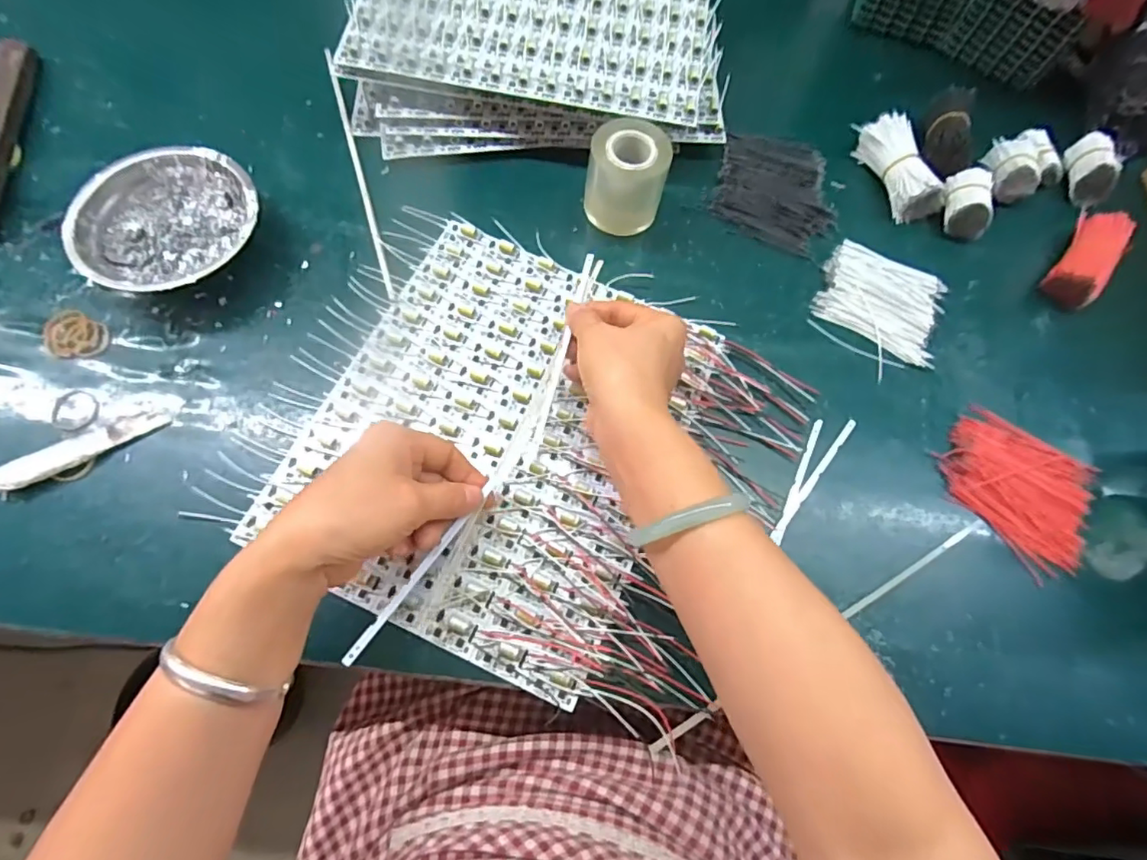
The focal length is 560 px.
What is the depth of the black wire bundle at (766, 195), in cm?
49.6
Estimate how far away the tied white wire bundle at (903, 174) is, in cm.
49.4
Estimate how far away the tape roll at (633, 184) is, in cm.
45.3
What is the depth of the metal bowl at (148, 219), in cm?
42.5
